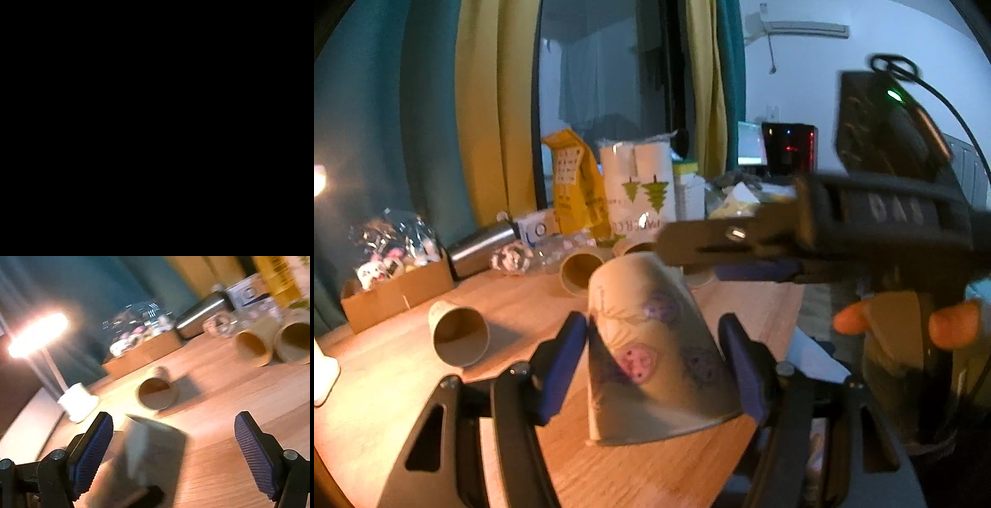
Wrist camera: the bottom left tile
Depth ordering question: the surface at (x=39, y=329) in front of the surface at (x=153, y=327) relative to the camera? (Y/N)

Y

Quick one: depth of the lit lamp located at (x=39, y=335)?

approx. 0.409 m

Determine the additional camera distance of the surface at (x=221, y=381) over the surface at (x=119, y=461).

approx. 0.219 m

